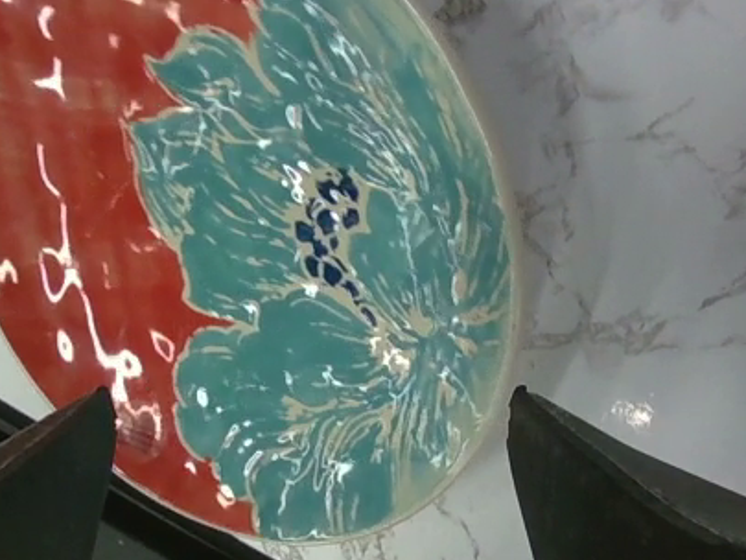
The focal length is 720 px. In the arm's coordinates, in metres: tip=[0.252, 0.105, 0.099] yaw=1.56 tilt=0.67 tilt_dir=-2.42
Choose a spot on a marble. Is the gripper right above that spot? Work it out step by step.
Marble: at (680, 41)
Going straight down, the gripper lands at: (421, 308)
Gap right in the image ≈ 0.054 m
Gap up in the image ≈ 0.072 m
Image right, in the arm's axes = (cos(yaw), sin(yaw)) = (cos(1.56), sin(1.56)) = (0.011, 1.000)
Image up, in the arm's axes = (-sin(yaw), cos(yaw)) = (-1.000, 0.011)
Move = gap right · image right + gap up · image up = 0.054 · (0.011, 1.000) + 0.072 · (-1.000, 0.011) = (-0.071, 0.055) m
Target = tip + move = (0.252, 0.105) + (-0.071, 0.055) = (0.181, 0.160) m
Distance to move = √((-0.071)² + 0.055²) = 0.090 m
Lined up (within 0.02 m)? 0.090 ≥ 0.02, so no
